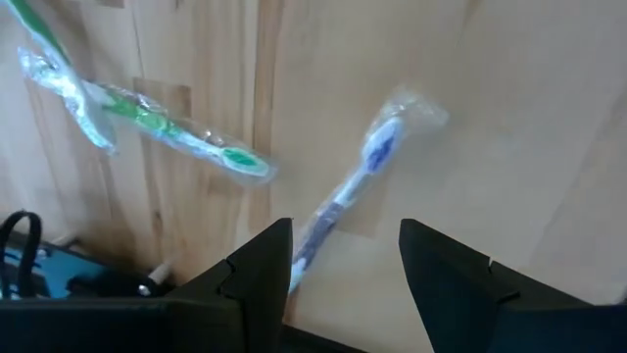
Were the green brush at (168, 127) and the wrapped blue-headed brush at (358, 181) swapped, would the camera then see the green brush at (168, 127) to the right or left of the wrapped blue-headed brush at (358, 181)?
right
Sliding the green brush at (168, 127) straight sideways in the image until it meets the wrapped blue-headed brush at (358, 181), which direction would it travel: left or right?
right
